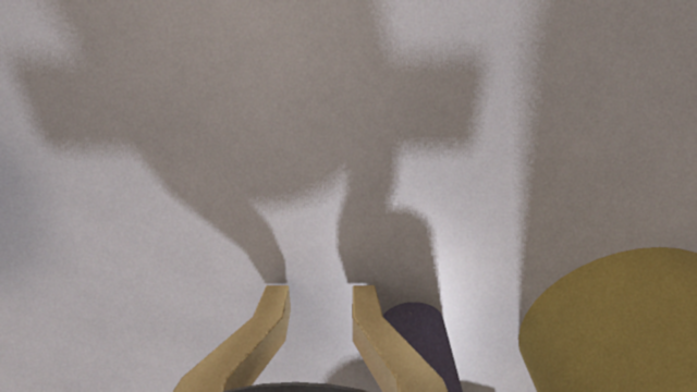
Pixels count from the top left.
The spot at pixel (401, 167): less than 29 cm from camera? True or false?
true
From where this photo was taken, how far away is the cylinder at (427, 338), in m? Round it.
~0.15 m
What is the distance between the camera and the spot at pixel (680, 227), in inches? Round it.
~6 in
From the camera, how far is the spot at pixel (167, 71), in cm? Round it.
~12 cm
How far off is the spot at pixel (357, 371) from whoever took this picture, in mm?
~193 mm
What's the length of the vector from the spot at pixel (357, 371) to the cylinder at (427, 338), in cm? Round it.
~6 cm
